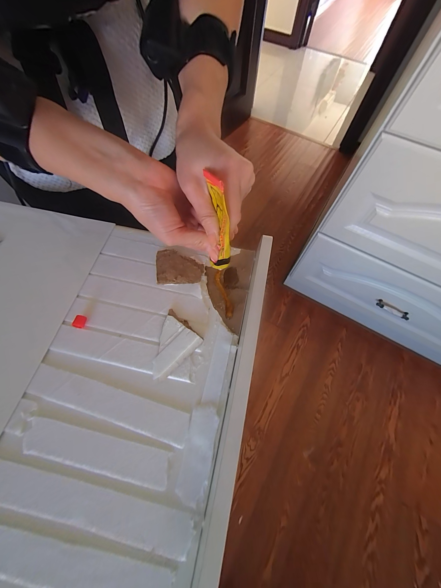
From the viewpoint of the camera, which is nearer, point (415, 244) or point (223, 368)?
point (223, 368)

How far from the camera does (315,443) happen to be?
83.0 centimetres

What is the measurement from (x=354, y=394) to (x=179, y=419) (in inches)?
38.07

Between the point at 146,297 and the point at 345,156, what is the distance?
5.985 ft

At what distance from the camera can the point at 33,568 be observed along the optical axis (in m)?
0.170

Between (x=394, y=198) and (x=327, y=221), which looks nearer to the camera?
(x=394, y=198)

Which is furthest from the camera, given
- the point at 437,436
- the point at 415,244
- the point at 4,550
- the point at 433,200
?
the point at 437,436

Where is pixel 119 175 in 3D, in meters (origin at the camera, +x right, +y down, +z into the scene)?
(-0.090, -0.106, 0.196)

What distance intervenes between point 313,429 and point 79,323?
3.090 feet

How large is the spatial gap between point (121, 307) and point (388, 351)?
45.81 inches

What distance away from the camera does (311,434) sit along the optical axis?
84.5 cm

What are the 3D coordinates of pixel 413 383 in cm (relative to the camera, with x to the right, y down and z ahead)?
(82.4, 38.3, 93.3)

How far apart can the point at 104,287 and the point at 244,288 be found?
0.567ft

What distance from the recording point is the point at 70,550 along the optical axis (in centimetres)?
17.4

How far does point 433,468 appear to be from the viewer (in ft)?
2.656

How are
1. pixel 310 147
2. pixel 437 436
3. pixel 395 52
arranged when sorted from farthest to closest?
pixel 310 147, pixel 395 52, pixel 437 436

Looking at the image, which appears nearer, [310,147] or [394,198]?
[394,198]

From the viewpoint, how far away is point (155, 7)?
0.710ft

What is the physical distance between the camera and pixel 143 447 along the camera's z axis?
203 millimetres

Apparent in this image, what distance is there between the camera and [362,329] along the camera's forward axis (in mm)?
1026

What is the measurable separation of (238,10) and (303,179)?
1454mm

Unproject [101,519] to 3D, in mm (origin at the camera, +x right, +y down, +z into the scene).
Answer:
(-99, 188, 182)

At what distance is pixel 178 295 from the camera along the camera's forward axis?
26.6 cm
